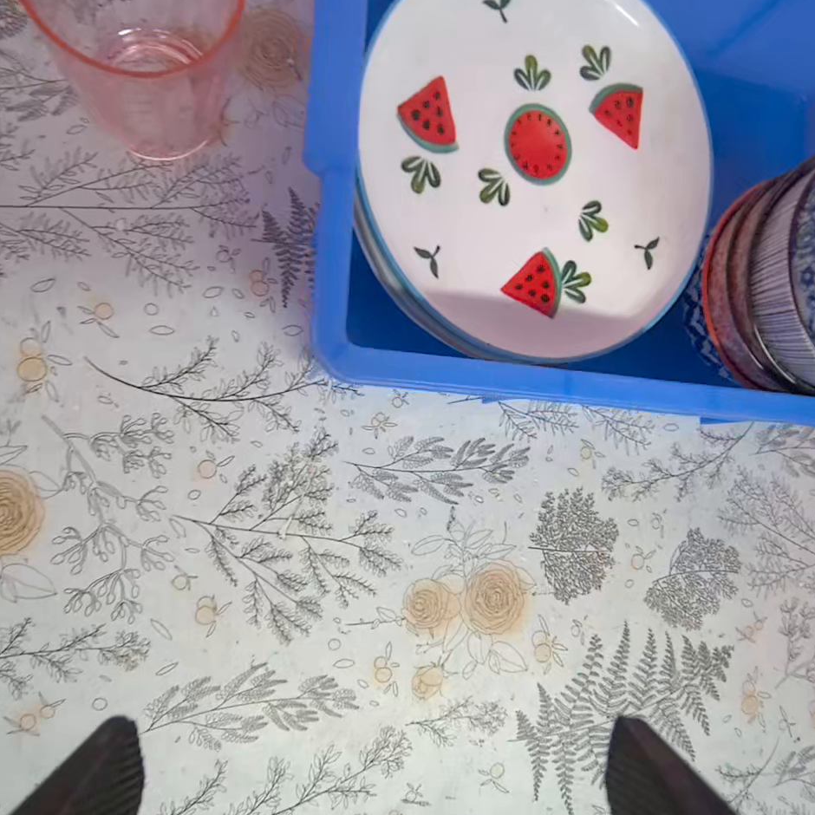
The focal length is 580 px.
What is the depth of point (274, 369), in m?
0.314
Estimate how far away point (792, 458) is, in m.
0.400
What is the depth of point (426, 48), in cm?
30.1
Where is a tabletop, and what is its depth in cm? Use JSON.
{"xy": [290, 557], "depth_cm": 31.1}
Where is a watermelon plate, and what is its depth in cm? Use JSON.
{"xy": [532, 152], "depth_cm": 31.7}
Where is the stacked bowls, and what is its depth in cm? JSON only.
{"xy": [758, 286], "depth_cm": 28.4}
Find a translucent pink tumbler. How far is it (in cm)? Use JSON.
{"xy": [127, 7], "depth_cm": 30.0}
